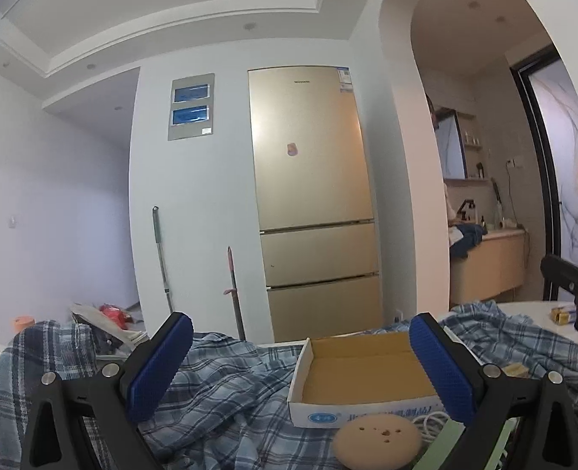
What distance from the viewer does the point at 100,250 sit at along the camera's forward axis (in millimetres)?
2663

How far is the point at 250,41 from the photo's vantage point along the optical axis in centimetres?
161.9

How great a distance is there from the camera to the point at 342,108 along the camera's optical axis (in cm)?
114.7

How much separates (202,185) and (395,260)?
1304 mm

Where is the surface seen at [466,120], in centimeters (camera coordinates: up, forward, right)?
(100.7, 172.3, 152.0)

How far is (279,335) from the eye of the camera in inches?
44.92

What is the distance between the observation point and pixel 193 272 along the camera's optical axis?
1.61 m

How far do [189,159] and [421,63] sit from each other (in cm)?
205.0

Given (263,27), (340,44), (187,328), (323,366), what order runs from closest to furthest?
(187,328) < (323,366) < (263,27) < (340,44)

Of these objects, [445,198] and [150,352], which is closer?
[150,352]

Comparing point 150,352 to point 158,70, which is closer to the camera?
point 150,352

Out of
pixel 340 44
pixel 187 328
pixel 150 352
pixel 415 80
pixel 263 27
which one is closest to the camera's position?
pixel 150 352

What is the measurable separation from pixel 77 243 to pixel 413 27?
12.487 ft

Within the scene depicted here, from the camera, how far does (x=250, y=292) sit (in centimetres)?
163.2

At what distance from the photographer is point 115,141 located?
2.91 meters

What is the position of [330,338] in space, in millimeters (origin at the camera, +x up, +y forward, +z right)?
(-174, 413, 68)

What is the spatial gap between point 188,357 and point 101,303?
3130mm

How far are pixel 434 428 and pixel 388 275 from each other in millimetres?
1516

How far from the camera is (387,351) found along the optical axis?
1.264 feet

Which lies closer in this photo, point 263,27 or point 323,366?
point 323,366

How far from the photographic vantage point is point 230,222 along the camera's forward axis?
1623 mm

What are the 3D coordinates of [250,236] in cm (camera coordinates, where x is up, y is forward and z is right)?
(-0.9, 163.2, -24.2)
